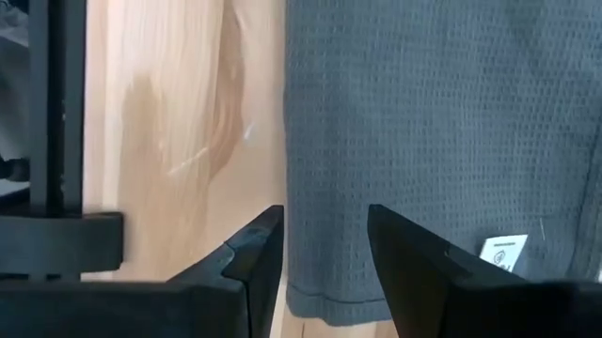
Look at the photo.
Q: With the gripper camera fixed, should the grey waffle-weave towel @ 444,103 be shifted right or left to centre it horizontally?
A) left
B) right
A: A
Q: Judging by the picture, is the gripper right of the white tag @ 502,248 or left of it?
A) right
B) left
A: B
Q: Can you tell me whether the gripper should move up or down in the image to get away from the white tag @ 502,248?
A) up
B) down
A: A
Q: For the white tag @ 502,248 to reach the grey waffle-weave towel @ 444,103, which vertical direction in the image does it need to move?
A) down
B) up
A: B
